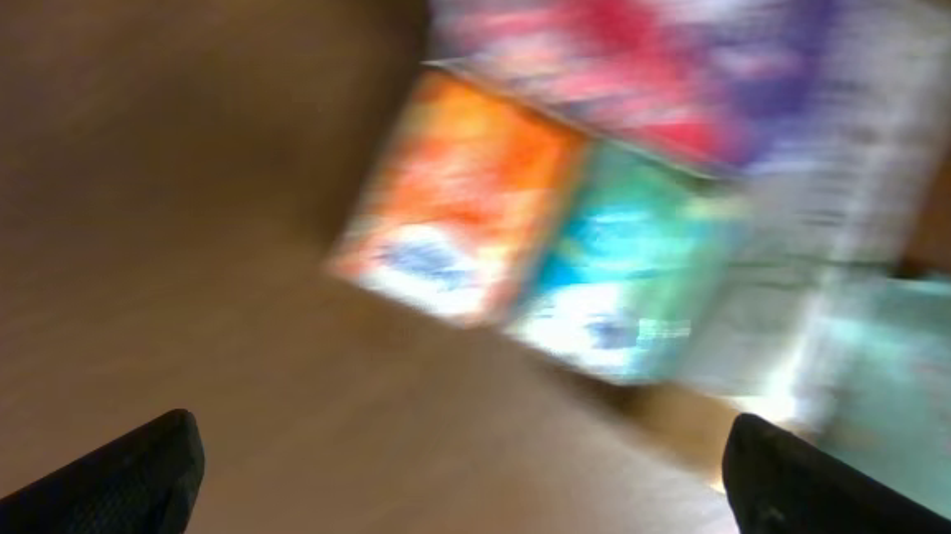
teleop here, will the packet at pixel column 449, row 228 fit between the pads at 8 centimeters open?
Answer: Yes
